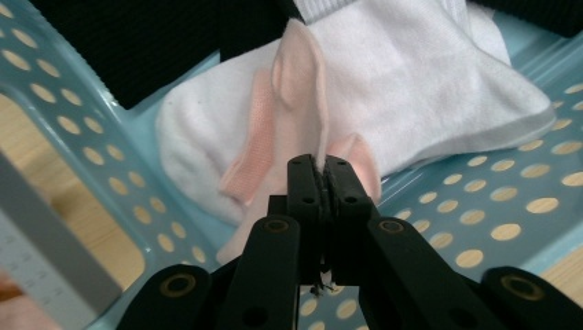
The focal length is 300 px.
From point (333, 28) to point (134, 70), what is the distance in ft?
0.316

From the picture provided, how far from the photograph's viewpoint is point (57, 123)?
0.111 meters

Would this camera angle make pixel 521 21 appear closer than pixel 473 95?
No

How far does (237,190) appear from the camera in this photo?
0.142 metres

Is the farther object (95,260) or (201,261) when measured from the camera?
(201,261)

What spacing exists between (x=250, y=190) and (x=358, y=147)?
54 mm

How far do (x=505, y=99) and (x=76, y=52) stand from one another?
0.199 m

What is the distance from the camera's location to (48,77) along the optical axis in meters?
0.124

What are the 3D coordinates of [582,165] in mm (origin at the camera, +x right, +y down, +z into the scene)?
(102, 0, 104)

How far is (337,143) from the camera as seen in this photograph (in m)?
0.137

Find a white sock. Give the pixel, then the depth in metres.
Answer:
(428,76), 0.132 metres

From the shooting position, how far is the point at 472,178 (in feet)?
0.448

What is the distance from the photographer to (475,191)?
0.418ft

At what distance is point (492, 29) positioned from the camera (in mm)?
144

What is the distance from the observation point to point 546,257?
0.283ft

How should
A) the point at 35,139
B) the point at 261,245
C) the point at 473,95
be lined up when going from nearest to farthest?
the point at 261,245, the point at 473,95, the point at 35,139

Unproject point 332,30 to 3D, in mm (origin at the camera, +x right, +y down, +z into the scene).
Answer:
(18, -59, 130)

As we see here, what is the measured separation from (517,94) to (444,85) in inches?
1.12

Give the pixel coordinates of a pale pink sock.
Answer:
(299,90)
